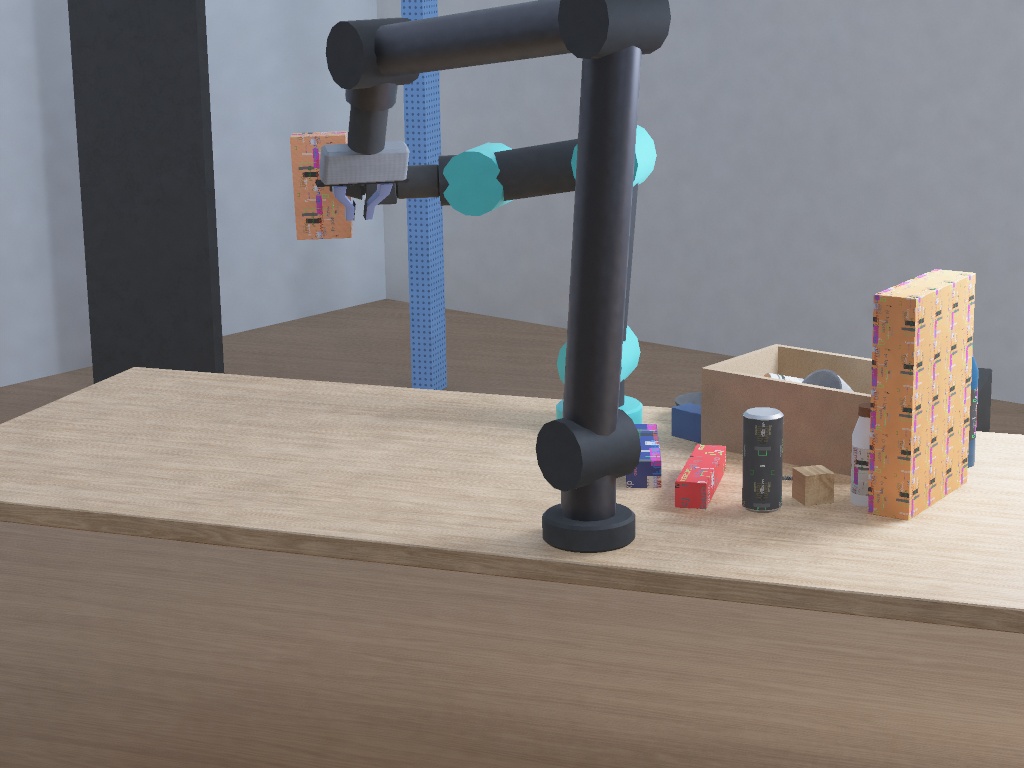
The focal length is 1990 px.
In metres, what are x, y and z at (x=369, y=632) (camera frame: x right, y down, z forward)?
(-0.281, 0.490, 3.931)

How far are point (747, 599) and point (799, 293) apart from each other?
3668 mm

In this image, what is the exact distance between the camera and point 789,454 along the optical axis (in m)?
2.88

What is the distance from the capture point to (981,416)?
176.21 inches

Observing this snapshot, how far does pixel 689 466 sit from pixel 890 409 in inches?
11.84

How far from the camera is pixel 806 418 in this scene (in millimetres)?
2848

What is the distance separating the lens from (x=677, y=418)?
9.915ft

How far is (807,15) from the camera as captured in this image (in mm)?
5786

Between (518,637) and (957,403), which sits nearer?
(957,403)

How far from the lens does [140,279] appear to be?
226.93 inches

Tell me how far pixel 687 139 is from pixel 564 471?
3.78 meters

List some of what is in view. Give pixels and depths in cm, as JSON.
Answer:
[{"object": "can", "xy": [762, 460], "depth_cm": 263.7}]

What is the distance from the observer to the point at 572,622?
13.016 feet

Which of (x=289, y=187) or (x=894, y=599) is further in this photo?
(x=289, y=187)

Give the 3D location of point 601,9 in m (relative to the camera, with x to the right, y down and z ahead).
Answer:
(0.104, -0.433, 2.308)

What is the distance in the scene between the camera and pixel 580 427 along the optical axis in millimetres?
2489

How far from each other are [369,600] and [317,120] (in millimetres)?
3006

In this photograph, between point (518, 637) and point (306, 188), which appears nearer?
point (306, 188)
